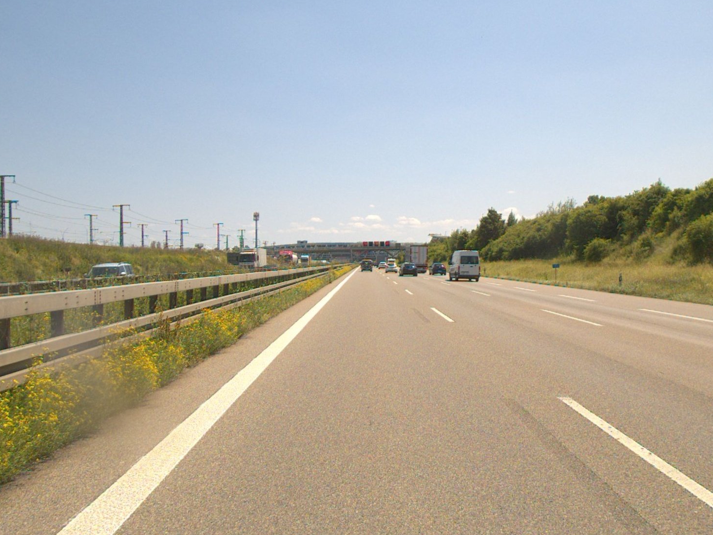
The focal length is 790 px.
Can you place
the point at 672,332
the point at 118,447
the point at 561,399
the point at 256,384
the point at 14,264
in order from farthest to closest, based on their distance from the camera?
the point at 14,264
the point at 672,332
the point at 256,384
the point at 561,399
the point at 118,447

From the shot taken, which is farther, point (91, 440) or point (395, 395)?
point (395, 395)

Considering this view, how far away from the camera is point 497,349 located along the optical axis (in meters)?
14.0

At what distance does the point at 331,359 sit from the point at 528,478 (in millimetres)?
6989

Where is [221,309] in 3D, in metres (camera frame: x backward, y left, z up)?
(-14.62, 2.49, -0.73)

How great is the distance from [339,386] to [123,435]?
11.4 feet

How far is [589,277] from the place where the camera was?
59.7 m

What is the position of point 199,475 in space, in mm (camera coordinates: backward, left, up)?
(-5628, 1112, -1404)

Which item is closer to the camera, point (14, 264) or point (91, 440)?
point (91, 440)

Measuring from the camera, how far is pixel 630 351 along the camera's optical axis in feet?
45.3

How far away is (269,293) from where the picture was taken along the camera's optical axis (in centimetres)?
2366

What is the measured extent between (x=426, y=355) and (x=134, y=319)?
4757mm

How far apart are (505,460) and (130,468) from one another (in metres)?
2.87

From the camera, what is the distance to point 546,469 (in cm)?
595

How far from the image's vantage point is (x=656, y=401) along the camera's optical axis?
8.82m

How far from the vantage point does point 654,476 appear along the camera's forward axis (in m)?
5.63

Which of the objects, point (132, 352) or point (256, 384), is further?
point (256, 384)

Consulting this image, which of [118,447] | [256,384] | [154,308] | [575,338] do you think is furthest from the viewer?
[575,338]

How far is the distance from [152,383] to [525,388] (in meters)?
4.45

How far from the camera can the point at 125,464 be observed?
20.0 feet

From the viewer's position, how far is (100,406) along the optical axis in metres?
6.99

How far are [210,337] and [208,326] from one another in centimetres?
19

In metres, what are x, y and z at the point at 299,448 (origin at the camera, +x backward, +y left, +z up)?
(-6.55, 0.47, -1.42)
